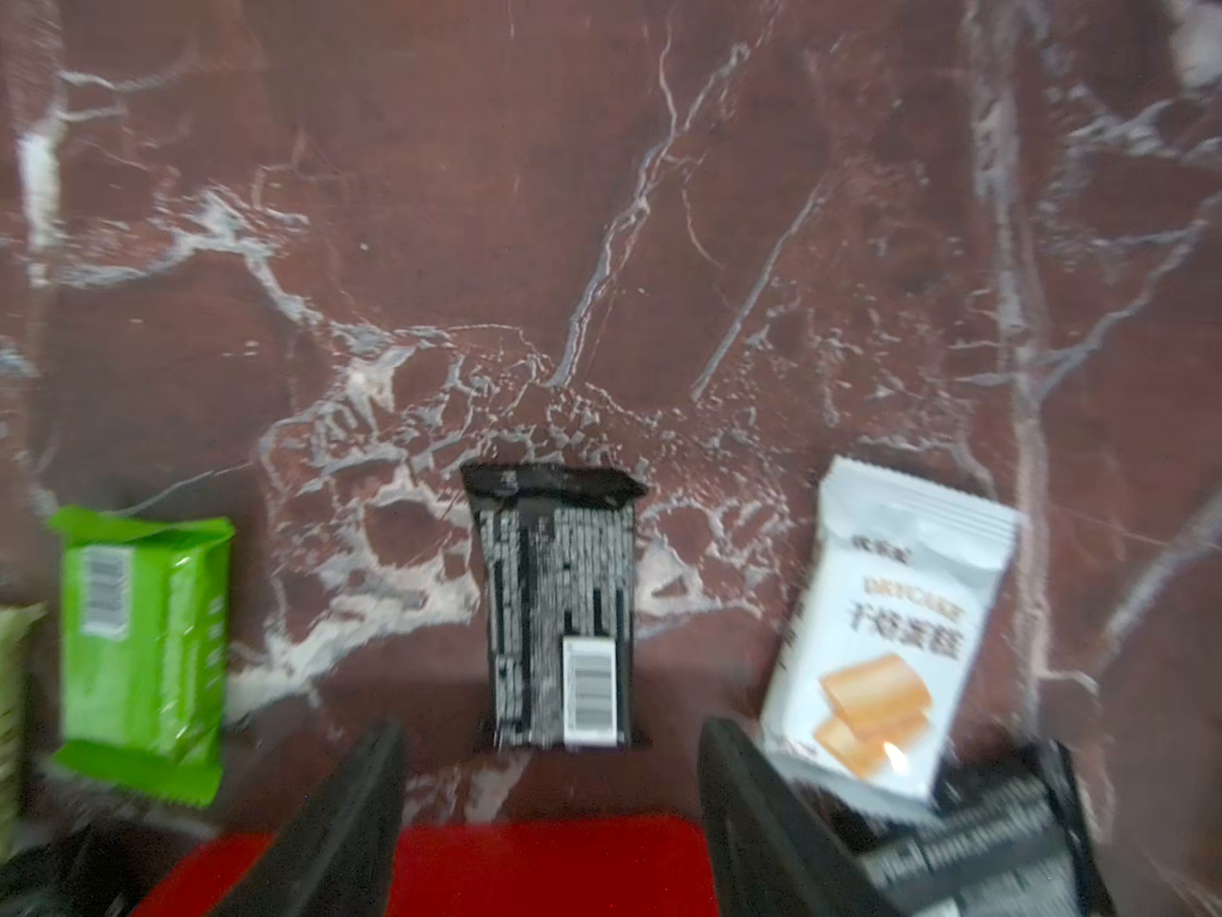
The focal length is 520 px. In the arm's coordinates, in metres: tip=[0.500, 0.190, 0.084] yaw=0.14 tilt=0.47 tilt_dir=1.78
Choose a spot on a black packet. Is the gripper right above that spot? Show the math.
Black packet: pixel (554, 513)
Spot straight below the gripper: (557, 643)
Gap right in the image ≈ -0.001 m
Gap up in the image ≈ 0.035 m
Image right, in the arm's axes = (cos(yaw), sin(yaw)) = (cos(0.14), sin(0.14)) = (0.990, 0.140)
Image up, in the arm's axes = (-sin(yaw), cos(yaw)) = (-0.140, 0.990)
Move = gap right · image right + gap up · image up = -0.001 · (0.990, 0.140) + 0.035 · (-0.140, 0.990) = (-0.006, 0.035) m
New position = tip + move = (0.500, 0.190) + (-0.006, 0.035) = (0.494, 0.225) m
Distance to move = √((-0.006)² + 0.035²) = 0.036 m
Lined up (within 0.02 m)? 0.036 ≥ 0.02, so no
